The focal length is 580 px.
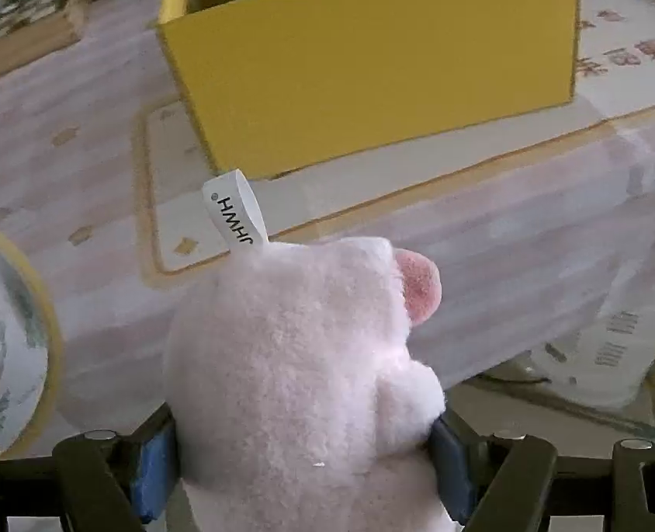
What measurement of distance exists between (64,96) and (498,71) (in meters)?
0.40

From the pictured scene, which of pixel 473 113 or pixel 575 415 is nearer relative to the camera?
pixel 473 113

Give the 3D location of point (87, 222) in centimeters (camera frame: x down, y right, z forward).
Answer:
(-2.9, -16.1, 36.6)

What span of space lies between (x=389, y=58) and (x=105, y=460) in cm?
27.6

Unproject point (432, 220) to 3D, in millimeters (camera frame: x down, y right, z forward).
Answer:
(-25, 57, 310)

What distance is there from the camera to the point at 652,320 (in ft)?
2.55

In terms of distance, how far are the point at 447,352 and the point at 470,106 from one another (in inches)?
6.43

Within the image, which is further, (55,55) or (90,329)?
(55,55)

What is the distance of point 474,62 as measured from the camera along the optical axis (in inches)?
12.57

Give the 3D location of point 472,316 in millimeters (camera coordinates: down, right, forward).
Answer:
(32, 93, 366)

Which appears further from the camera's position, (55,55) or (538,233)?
(55,55)

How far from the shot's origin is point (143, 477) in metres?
0.09

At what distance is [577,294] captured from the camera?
38.3 centimetres

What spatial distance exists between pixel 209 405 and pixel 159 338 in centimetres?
21.4

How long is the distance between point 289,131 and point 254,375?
0.25 m

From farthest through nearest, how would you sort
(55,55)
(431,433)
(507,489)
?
(55,55)
(431,433)
(507,489)

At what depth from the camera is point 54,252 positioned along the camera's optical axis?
0.35 metres

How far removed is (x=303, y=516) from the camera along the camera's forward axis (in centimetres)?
10.4

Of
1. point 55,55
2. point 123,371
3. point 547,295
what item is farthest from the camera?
point 55,55

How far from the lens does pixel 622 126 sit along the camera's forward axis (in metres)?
0.33

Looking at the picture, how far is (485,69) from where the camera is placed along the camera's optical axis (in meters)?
0.32

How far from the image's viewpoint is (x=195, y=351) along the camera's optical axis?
0.370 feet

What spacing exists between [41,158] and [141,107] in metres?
0.10
